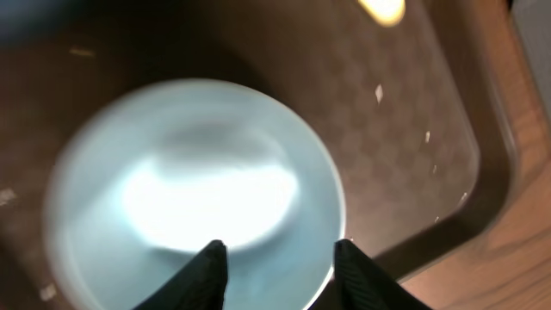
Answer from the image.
left or right from the fingertips to the small bowl at pixel (198, 198):
left
TCP advance needed to reach the small bowl at pixel (198, 198):
6 cm
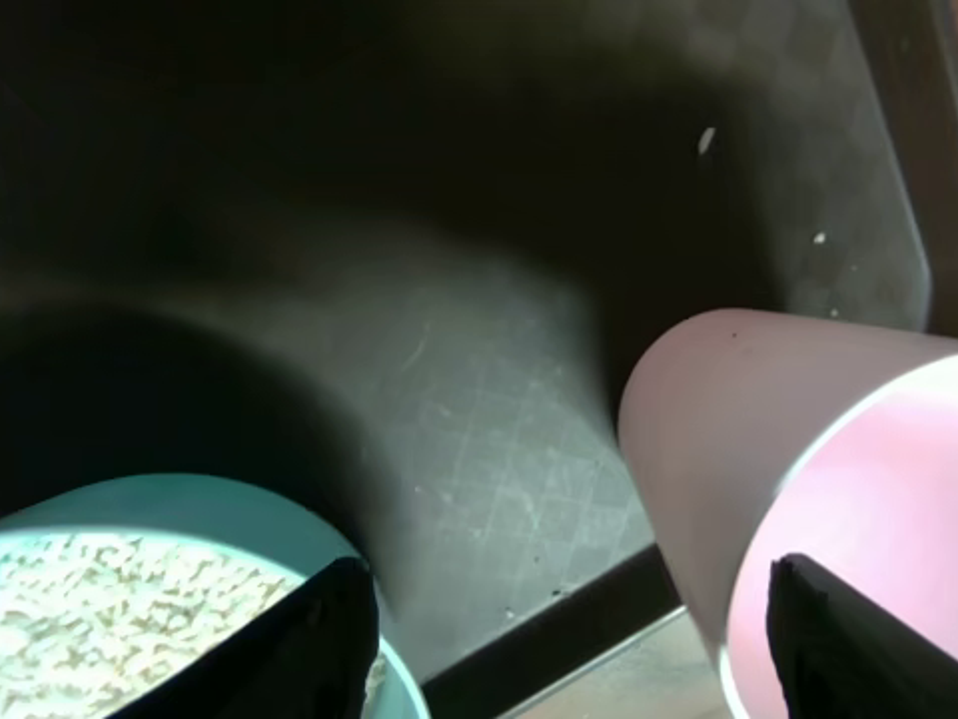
left or right from the fingertips to the pink cup at pixel (921, 498):
right
TCP advance needed to reach the pink cup at pixel (921, 498):
4 cm
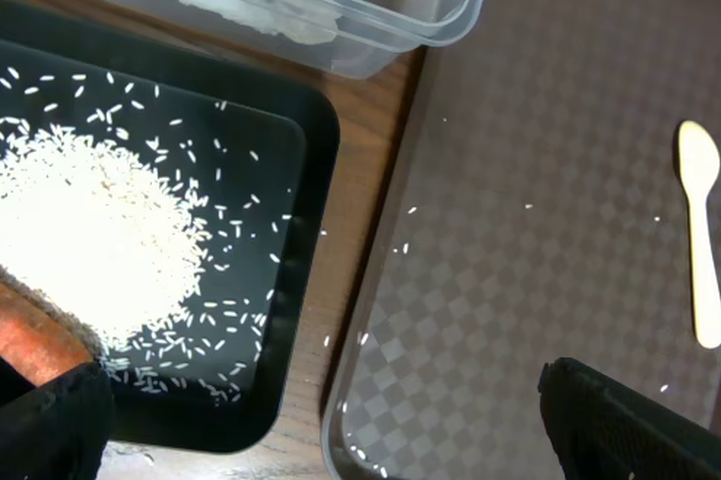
left or right from the fingertips to the black tray at pixel (292, 146):
left
TCP advance needed to reach the black tray at pixel (292, 146):
20 cm
